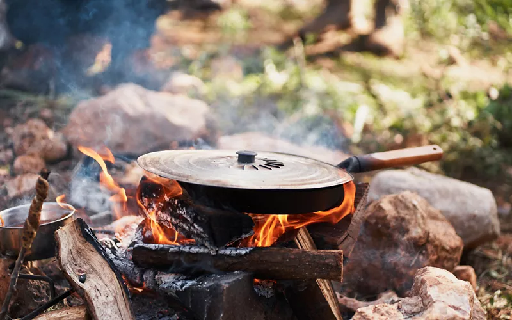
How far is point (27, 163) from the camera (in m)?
4.215
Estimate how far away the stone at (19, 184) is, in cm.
355.1
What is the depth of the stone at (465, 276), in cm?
305.5
